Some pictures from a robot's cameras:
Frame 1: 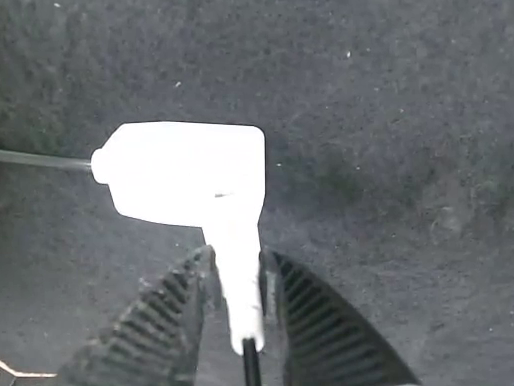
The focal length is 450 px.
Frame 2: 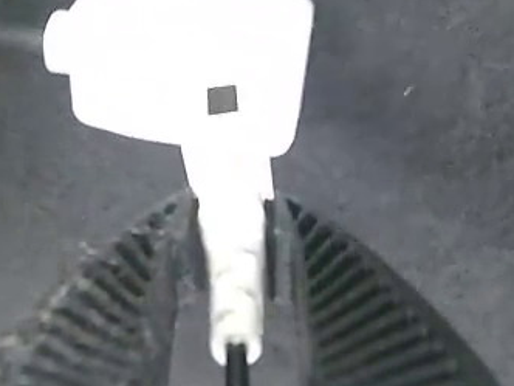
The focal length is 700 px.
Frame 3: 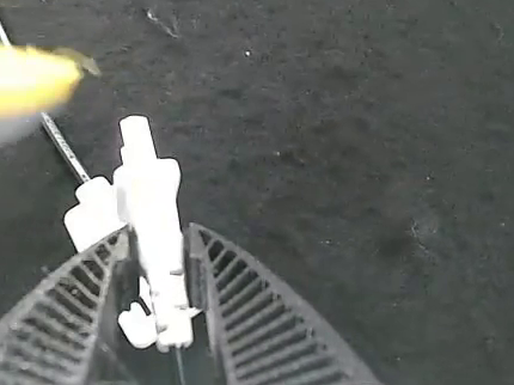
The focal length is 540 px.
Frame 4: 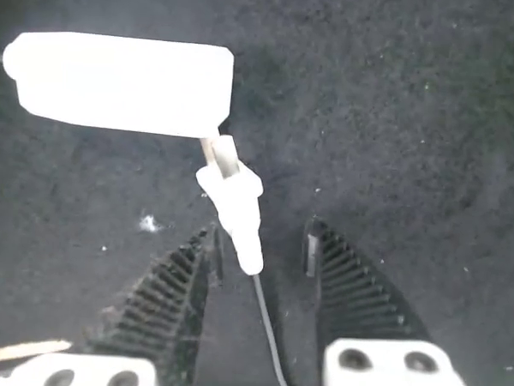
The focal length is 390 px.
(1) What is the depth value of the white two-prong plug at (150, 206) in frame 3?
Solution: 12.3 cm
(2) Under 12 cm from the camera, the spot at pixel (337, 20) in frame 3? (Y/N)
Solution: N
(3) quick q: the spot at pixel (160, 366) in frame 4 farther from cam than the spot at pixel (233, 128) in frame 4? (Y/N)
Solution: N
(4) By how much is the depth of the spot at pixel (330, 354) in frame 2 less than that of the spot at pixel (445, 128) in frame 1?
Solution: 4.3 cm
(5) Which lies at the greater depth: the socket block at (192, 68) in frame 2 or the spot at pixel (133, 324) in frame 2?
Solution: The socket block at (192, 68) in frame 2
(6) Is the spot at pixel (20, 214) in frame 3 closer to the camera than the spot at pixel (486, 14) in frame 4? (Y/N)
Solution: N
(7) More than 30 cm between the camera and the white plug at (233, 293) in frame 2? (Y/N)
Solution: N
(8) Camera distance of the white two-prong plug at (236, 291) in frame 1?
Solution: 12.4 cm
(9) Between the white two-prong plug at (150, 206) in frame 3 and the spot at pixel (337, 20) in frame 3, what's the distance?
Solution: 14.1 cm
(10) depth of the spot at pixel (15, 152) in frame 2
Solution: 18.5 cm
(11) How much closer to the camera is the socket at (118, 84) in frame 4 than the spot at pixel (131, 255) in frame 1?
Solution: 9.1 cm
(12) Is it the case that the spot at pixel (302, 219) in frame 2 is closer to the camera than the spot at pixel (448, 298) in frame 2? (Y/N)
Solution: Y
